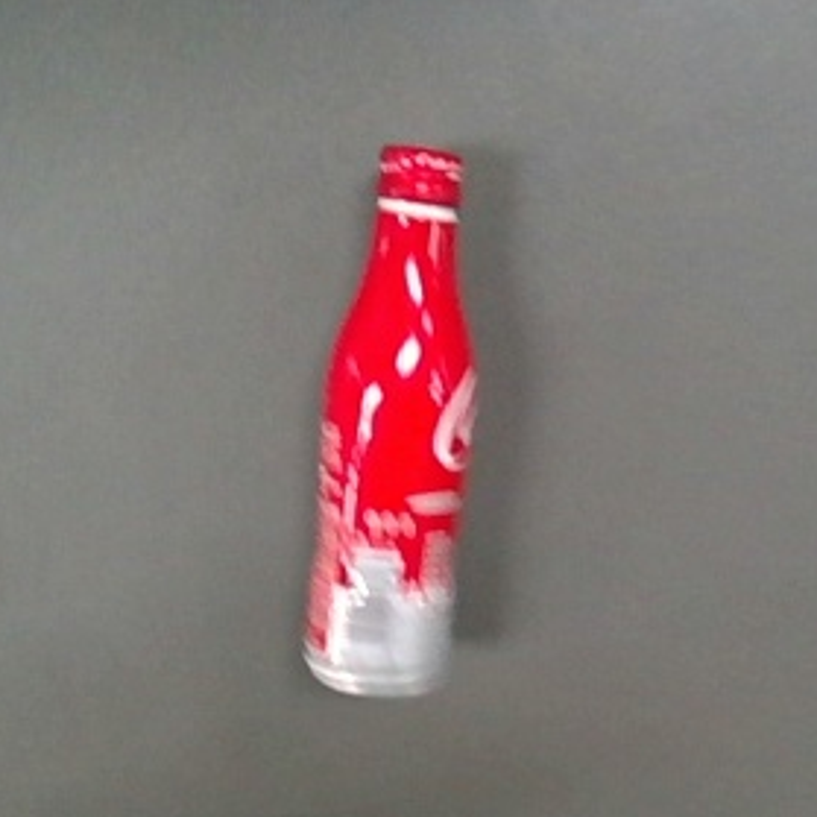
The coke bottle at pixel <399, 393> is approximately 5 cm in width.
